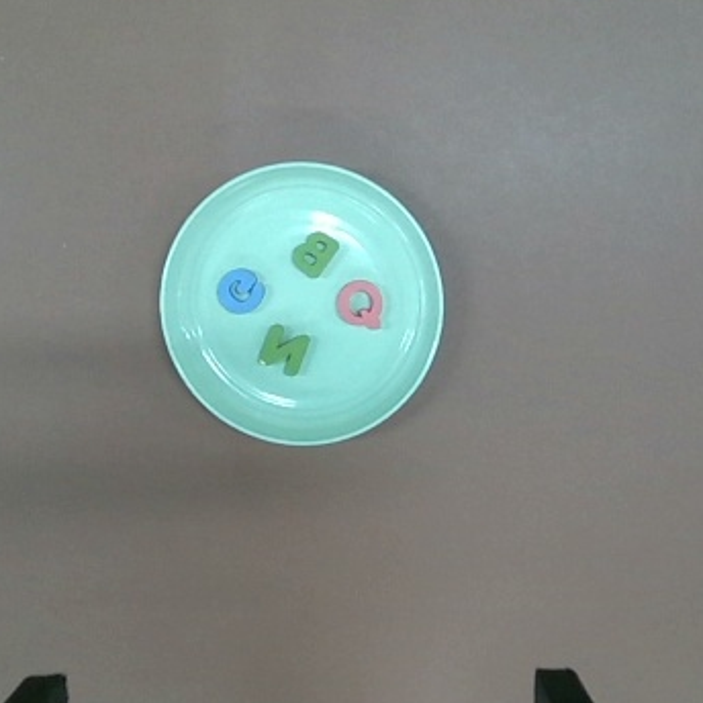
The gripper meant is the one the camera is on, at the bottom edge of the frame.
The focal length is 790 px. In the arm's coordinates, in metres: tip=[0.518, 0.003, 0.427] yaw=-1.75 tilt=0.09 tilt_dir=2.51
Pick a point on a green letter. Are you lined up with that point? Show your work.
Green letter: pixel (278, 348)
Spot straight below the gripper: (357, 362)
Error right in the image ≈ -0.057 m
Error up in the image ≈ 0.012 m
Image right, in the arm's axes = (cos(yaw), sin(yaw)) = (cos(-1.75), sin(-1.75)) = (-0.178, -0.984)
Image up, in the arm's axes = (-sin(yaw), cos(yaw)) = (0.984, -0.178)
Move = error right × image right + error up × image up = -0.057 × (-0.178, -0.984) + 0.012 × (0.984, -0.178) = (0.022, 0.054) m
Goal = tip + move = (0.518, 0.003) + (0.022, 0.054) = (0.540, 0.057) m
Length of the move = √(0.022² + 0.054²) = 0.058 m
Lined up (within 0.02 m)? 0.058 ≥ 0.02, so no
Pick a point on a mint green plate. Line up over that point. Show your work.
Mint green plate: pixel (301, 297)
Spot straight below the gripper: (357, 362)
Error right in the image ≈ -0.040 m
Error up in the image ≈ 0.049 m
Image right, in the arm's axes = (cos(yaw), sin(yaw)) = (cos(-1.75), sin(-1.75)) = (-0.178, -0.984)
Image up, in the arm's axes = (-sin(yaw), cos(yaw)) = (0.984, -0.178)
Move = error right × image right + error up × image up = -0.040 × (-0.178, -0.984) + 0.049 × (0.984, -0.178) = (0.055, 0.031) m
Goal = tip + move = (0.518, 0.003) + (0.055, 0.031) = (0.573, 0.034) m
Length of the move = √(0.055² + 0.031²) = 0.063 m
Lined up before moving (within 0.02 m)? 0.063 ≥ 0.02, so no
